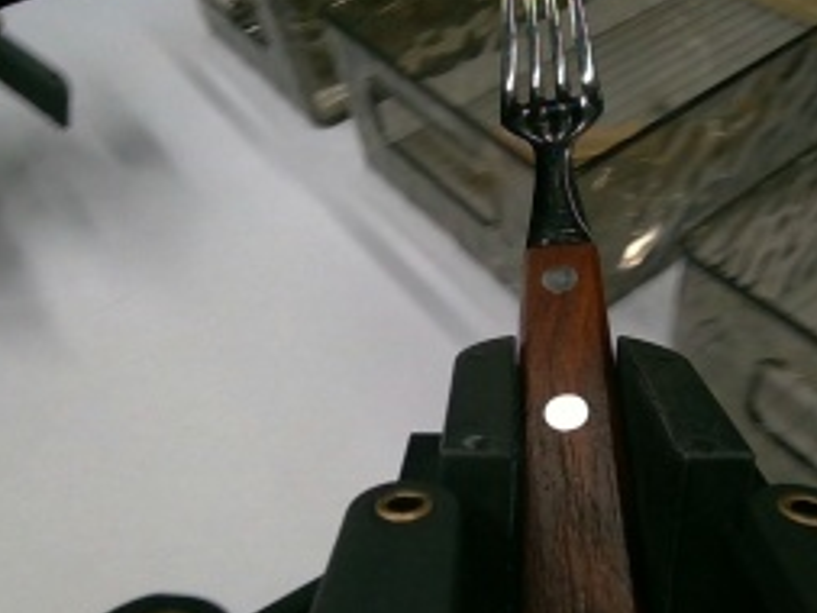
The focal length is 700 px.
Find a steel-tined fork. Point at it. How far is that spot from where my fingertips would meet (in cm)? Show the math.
Where the fingertips would meet: at (549, 382), depth: about 11.2 cm
Steel-tined fork: at (547, 104), depth: about 15.4 cm
Forward = object depth - fingertip depth = 15.4 - 11.2 = 4.2 cm
Right of the fingertips: about 0.3 cm
Down from the fingertips: about -5.8 cm
Straight-line distance = sqrt(forward^2 + right^2 + down^2) = sqrt(4.2^2 + 0.3^2 + (-5.8)^2) = 7.2 cm
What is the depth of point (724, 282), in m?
0.179
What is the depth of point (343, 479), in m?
0.237
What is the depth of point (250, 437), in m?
0.252
